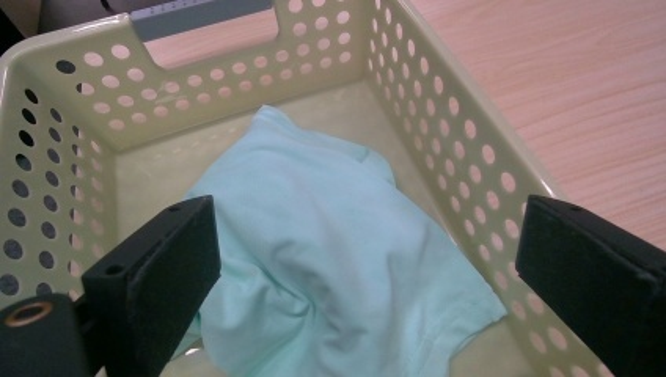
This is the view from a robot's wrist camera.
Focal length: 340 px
What is the Euclidean distance between pixel (610, 211) and pixel (541, 281)?
[A] 0.16 meters [B] 0.10 meters
A
Need depth of pixel (610, 211) from the camera.
[A] 0.12 meters [B] 0.20 meters
B
If you measured straight from pixel (387, 286) to pixel (58, 203) with a ruler, what would you get?
[A] 0.17 meters [B] 0.11 meters
A
From this vantage point, how far off is pixel (352, 41)?
[A] 0.24 meters [B] 1.51 meters [C] 0.81 meters [D] 0.44 meters
A
Pixel (368, 288) is how far from the camera?
[A] 0.36 meters [B] 0.55 meters [C] 0.15 meters [D] 0.23 meters
C
Quick one: depth of pixel (541, 281)?
[A] 0.21 meters [B] 0.09 meters [C] 0.13 meters [D] 0.32 meters
B
I'd like the distance from the camera to pixel (324, 266).
[A] 0.24 meters [B] 0.10 meters [C] 0.15 meters
C
What depth does the camera see pixel (58, 203) at?
[A] 0.31 meters [B] 0.17 meters
B
